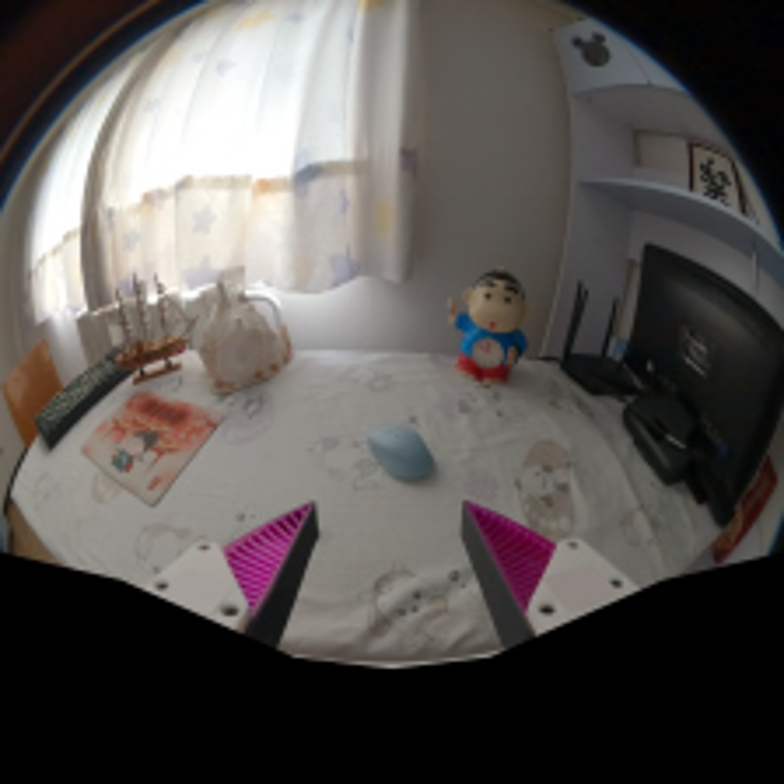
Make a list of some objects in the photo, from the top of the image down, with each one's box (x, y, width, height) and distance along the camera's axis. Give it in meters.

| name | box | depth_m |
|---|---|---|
| cartoon boy figurine | [448, 270, 80, 115] | 0.557 |
| wooden model ship | [116, 273, 80, 112] | 0.472 |
| white fabric bag | [200, 280, 90, 112] | 0.486 |
| black wireless router | [560, 284, 80, 112] | 0.592 |
| orange illustrated book | [80, 392, 140, 112] | 0.372 |
| light blue computer mouse | [368, 427, 66, 53] | 0.381 |

